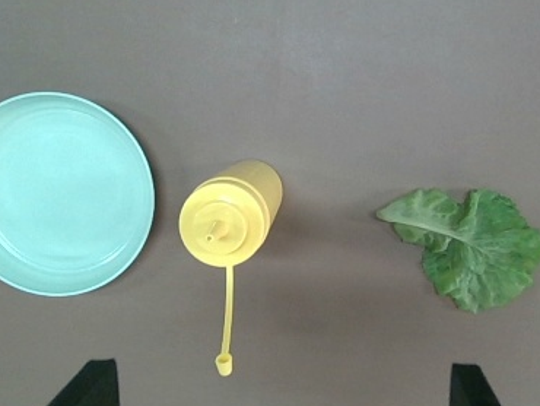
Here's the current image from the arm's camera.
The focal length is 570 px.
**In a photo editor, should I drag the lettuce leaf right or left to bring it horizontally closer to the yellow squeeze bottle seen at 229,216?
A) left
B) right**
A

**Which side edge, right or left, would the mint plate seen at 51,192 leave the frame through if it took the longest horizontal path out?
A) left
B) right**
B

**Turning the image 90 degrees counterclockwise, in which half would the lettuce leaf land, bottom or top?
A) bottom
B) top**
B

